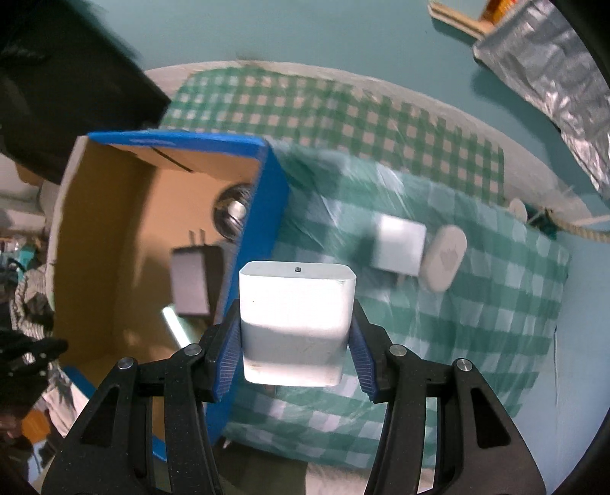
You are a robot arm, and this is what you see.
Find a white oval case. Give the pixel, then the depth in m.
(446, 257), 0.20 metres

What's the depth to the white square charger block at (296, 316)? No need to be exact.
~0.10 metres

